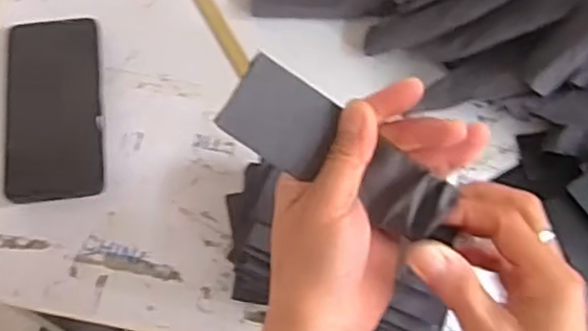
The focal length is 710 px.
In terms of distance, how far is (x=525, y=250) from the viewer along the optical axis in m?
0.356

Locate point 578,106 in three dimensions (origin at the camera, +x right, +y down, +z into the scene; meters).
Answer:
(0.231, -0.048, 0.575)

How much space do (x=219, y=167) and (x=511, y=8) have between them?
270 millimetres

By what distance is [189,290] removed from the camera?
0.560 m

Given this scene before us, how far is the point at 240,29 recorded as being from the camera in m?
0.650

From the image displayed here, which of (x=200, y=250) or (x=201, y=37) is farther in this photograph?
(x=201, y=37)

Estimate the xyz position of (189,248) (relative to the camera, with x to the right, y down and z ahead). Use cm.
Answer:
(-8.3, 6.6, 57.0)

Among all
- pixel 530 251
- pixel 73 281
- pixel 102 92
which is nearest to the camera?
pixel 530 251

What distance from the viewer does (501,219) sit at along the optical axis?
1.204 feet

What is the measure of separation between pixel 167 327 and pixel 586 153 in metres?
0.366

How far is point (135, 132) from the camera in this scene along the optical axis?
0.607 m

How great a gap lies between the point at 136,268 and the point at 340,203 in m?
0.262

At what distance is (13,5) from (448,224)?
46.6 cm

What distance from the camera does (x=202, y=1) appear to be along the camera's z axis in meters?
0.661

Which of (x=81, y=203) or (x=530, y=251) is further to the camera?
(x=81, y=203)

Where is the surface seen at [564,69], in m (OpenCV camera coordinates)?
(0.212, -0.075, 0.554)

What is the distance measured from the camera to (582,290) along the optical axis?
1.137 ft

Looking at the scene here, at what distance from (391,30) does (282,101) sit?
0.921 feet

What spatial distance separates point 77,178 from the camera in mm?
578

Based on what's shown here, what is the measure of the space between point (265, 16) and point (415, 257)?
35.5 centimetres

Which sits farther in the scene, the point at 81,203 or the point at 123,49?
the point at 123,49

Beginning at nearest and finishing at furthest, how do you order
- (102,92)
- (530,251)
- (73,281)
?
(530,251), (73,281), (102,92)

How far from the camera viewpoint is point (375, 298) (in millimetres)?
379
